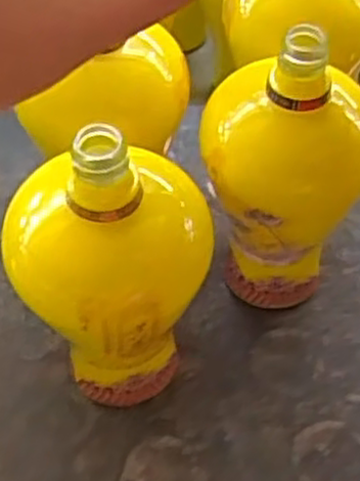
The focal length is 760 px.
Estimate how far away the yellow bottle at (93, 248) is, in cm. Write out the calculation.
Edge pixels: (106, 124), (106, 404)
True span ≈ 15.6 cm
Span in the image = 404 - 124 = 280 px
Depth = focal length * true span / span in the image = 760 * 15.6 / 280 = 42.3 cm
